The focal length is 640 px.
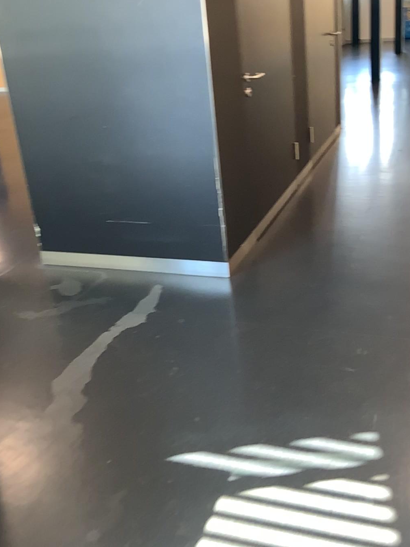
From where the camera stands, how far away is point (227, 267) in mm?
3707

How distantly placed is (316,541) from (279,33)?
376 cm

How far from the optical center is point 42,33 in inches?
131

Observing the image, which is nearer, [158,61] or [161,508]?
[161,508]

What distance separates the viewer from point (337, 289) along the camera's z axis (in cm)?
337

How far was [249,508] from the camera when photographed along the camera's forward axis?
2.06 m

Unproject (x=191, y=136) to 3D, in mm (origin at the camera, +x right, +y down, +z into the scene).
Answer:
(-70, -705, 3300)

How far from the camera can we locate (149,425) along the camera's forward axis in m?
2.49

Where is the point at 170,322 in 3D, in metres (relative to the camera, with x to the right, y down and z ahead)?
(-0.17, 0.24, 3.23)

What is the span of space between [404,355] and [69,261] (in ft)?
6.78

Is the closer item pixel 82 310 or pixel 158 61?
pixel 158 61

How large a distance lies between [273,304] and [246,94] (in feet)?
4.81

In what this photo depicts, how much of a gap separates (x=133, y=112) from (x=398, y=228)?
1.80 meters

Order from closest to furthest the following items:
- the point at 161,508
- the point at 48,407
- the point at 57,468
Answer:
the point at 161,508, the point at 57,468, the point at 48,407

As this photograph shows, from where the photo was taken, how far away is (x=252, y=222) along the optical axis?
423cm

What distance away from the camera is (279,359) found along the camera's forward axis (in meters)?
2.83

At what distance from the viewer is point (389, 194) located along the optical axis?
4.54m

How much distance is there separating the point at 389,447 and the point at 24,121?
101 inches

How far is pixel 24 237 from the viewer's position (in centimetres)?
450

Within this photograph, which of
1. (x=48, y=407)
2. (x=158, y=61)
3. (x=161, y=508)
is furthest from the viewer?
(x=158, y=61)

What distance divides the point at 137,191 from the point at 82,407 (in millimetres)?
1344

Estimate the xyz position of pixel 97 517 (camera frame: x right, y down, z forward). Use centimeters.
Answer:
(-34, 76, 210)
